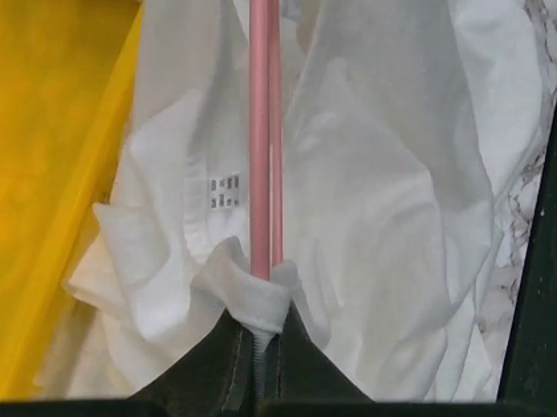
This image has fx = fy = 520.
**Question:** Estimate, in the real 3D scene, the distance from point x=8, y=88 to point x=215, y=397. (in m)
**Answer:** Close to 0.356 m.

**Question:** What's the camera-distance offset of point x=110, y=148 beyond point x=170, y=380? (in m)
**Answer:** Approximately 0.220 m.

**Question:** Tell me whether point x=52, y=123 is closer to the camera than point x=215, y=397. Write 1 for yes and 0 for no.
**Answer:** 0

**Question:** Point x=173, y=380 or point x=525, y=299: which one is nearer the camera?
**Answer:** The closer one is point x=173, y=380.

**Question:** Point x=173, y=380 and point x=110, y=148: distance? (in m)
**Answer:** It's about 0.242 m.

